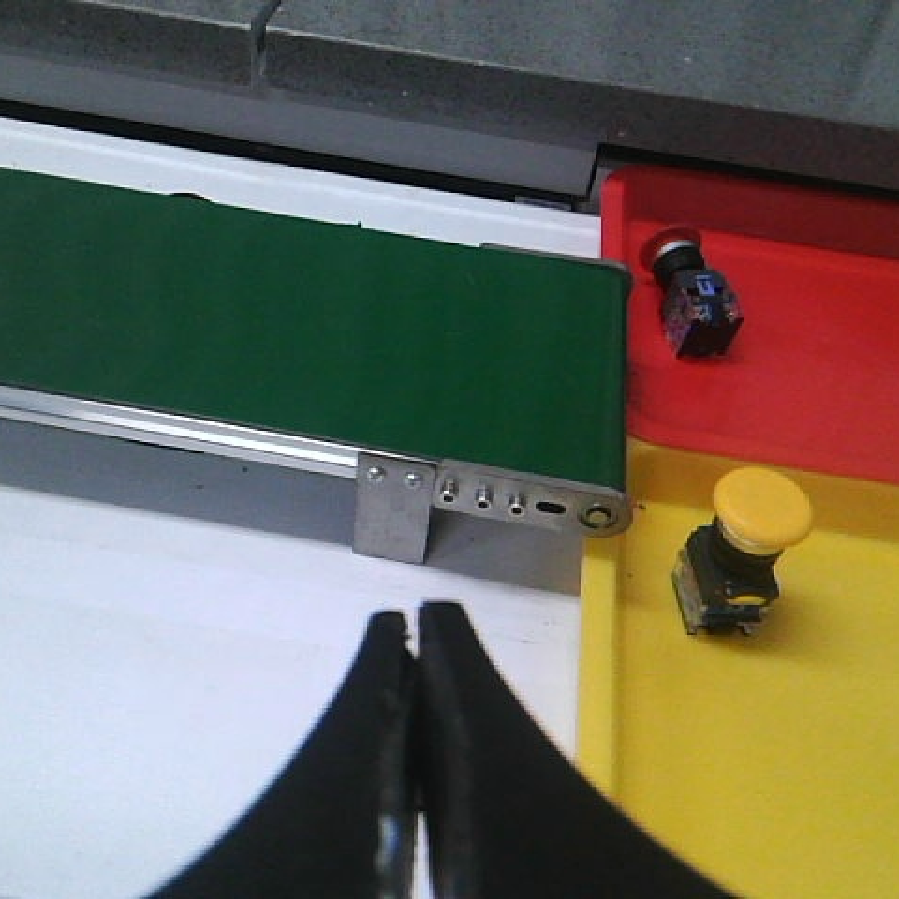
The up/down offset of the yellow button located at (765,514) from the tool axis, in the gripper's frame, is 8.5 cm down.
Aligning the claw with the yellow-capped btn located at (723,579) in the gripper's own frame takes 12.4 cm to the right and 12.0 cm down.
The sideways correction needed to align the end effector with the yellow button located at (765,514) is 13.2 cm to the right.
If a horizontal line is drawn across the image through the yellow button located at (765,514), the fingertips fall below it.
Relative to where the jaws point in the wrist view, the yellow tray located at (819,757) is 18.2 cm down.
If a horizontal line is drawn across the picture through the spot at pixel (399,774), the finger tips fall above it.
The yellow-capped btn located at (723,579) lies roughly 29.3 cm from the fingertips.
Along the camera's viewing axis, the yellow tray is 37.0 cm out.
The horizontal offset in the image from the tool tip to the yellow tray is 15.9 cm to the right.
